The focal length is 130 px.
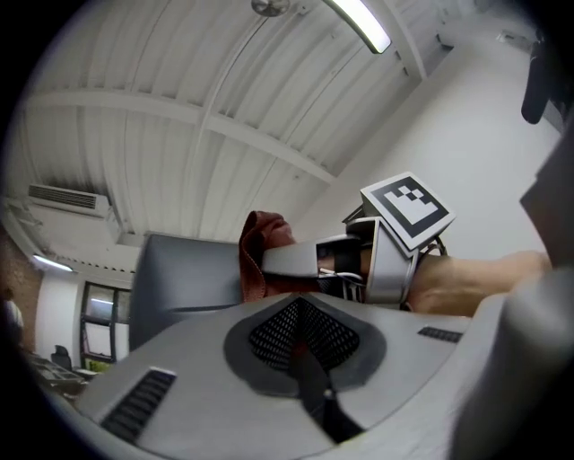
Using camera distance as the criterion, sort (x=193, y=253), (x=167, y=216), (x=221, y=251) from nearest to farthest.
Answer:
1. (x=193, y=253)
2. (x=221, y=251)
3. (x=167, y=216)

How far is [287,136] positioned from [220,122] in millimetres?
627

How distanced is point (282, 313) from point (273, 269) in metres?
0.061

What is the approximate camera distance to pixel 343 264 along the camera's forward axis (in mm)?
115

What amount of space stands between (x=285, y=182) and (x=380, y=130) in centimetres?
124.9

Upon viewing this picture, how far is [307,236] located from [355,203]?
2.461ft

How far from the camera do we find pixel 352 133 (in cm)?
128.6

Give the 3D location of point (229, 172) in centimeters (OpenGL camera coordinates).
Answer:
(-64.6, 56.6, -126.9)

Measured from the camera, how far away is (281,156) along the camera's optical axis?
1.191m

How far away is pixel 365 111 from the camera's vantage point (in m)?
1.084

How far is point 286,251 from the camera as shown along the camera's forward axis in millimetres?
138

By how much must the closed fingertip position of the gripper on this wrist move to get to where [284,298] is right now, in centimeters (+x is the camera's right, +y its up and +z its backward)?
(-1.3, -0.1, 1.5)

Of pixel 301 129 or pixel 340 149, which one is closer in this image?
pixel 301 129

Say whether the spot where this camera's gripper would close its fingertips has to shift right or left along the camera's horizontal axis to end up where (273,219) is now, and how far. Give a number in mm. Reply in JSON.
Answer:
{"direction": "left", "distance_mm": 31}

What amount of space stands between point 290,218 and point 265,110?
148.6cm

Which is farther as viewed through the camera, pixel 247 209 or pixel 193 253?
pixel 247 209

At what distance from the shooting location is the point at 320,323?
0.081 metres

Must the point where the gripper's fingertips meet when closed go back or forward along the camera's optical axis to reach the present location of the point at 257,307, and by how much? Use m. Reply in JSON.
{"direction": "back", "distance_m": 0.031}

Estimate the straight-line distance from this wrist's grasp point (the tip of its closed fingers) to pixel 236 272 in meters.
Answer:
0.098

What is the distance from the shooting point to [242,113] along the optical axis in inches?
34.72

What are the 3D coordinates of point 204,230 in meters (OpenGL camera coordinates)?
(-1.283, -0.042, -1.778)

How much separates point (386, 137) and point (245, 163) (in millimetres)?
1479

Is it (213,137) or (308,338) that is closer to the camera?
(308,338)

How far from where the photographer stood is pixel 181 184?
114.8cm

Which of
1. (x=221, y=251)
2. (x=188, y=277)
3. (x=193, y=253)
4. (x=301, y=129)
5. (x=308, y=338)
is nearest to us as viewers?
(x=308, y=338)

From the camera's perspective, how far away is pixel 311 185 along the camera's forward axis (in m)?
1.778

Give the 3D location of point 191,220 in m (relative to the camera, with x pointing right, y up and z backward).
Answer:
(-1.330, 0.094, -1.555)
